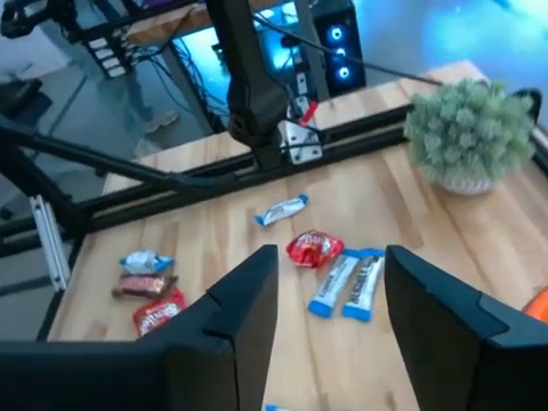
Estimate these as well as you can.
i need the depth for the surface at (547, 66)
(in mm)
The camera is 1842 mm from the surface at (547, 66).
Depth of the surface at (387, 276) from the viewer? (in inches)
It's 4.0 in away.
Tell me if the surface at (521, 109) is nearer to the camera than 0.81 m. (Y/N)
Y
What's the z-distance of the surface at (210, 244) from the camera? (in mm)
It's about 574 mm away.
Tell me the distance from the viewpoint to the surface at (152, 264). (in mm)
The depth is 559 mm.
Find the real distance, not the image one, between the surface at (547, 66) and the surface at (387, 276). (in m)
Roughly 2.374 m in a straight line.
